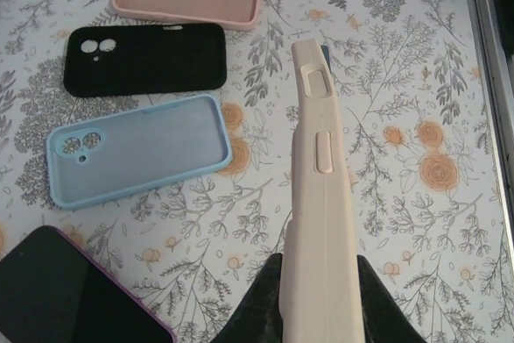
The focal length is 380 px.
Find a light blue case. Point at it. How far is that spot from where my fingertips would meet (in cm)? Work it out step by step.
Where the fingertips would meet: pixel (317, 276), depth ≈ 9.5 cm
Light blue case: pixel (122, 153), depth ≈ 34.1 cm
Ahead = object depth − fingertip depth = 34.1 − 9.5 = 24.6 cm
Right of the fingertips ≈ -17.2 cm
Down from the fingertips ≈ -2.1 cm
Total distance = √(ahead² + right² + down²) = √(24.6² + (-17.2)² + (-2.1)²) = 30.1 cm
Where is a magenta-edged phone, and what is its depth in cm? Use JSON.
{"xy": [57, 306], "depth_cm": 28.1}
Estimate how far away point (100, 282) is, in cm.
29.1
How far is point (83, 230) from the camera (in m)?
0.312
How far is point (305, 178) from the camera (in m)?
0.086
